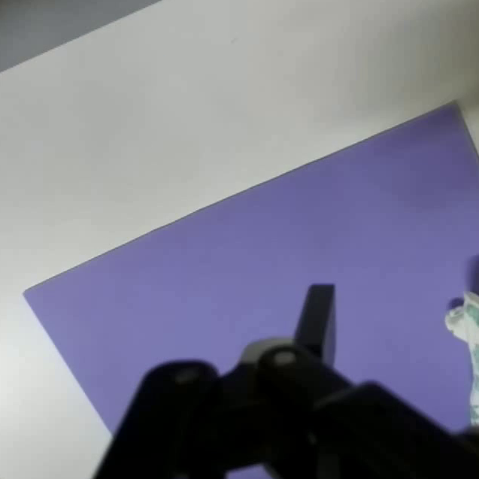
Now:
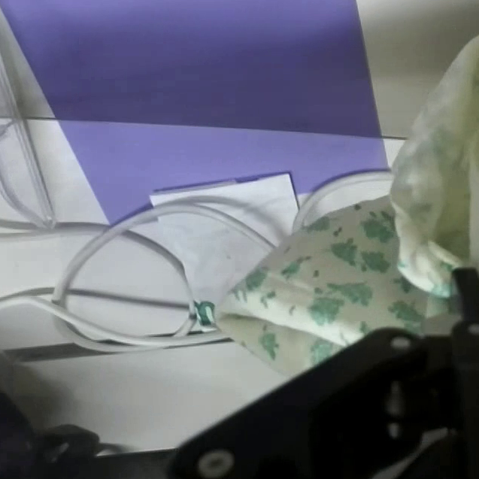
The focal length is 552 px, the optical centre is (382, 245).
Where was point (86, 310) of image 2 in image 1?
out of view
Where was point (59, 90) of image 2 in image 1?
out of view
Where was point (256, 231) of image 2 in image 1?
out of view
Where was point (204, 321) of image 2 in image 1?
out of view
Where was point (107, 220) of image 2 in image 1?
out of view
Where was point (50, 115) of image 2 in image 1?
out of view
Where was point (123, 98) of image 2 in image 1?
out of view
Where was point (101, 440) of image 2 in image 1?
out of view
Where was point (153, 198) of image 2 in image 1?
out of view
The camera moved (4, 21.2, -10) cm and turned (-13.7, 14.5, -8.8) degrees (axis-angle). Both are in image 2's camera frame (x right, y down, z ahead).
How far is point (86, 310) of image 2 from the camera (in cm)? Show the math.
Same point in image 1: out of view, so can't triangulate
Estimated depth: about 54.8 cm
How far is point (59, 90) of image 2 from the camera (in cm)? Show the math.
Same point in image 1: out of view, so can't triangulate
Estimated depth: about 44.0 cm
